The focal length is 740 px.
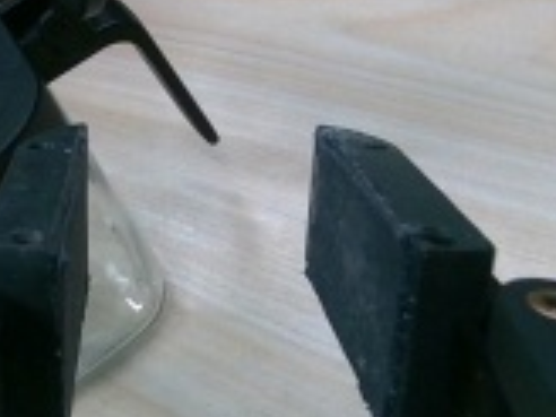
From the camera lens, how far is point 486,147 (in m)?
0.207

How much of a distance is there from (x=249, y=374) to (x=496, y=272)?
63 millimetres

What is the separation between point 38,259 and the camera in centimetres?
7.1

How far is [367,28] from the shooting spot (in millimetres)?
243

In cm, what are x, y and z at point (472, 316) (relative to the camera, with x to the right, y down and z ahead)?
(1.9, 1.1, 8.1)

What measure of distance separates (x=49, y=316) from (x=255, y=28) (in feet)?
0.647

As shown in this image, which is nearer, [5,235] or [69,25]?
[5,235]

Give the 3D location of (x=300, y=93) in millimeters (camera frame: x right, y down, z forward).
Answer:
(6, -36, 233)

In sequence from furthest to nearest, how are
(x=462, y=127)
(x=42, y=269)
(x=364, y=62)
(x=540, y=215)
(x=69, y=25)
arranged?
(x=364, y=62)
(x=462, y=127)
(x=540, y=215)
(x=69, y=25)
(x=42, y=269)

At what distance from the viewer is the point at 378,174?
0.303 ft

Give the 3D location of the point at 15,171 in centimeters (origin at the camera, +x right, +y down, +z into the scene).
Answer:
(-3.2, -0.4, 8.7)

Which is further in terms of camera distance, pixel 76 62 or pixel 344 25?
pixel 344 25

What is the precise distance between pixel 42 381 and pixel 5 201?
0.067 feet

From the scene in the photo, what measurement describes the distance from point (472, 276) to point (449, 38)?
6.58 inches

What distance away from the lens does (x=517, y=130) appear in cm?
20.8

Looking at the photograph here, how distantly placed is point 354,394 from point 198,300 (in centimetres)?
4.7

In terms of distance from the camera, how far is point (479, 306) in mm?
80

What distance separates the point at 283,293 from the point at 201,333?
23mm

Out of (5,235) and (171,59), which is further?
(171,59)

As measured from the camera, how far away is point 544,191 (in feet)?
0.644

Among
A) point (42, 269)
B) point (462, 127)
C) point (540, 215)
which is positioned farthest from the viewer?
point (462, 127)

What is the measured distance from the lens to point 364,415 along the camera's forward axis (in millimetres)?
173

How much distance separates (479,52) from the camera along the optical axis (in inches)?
8.93
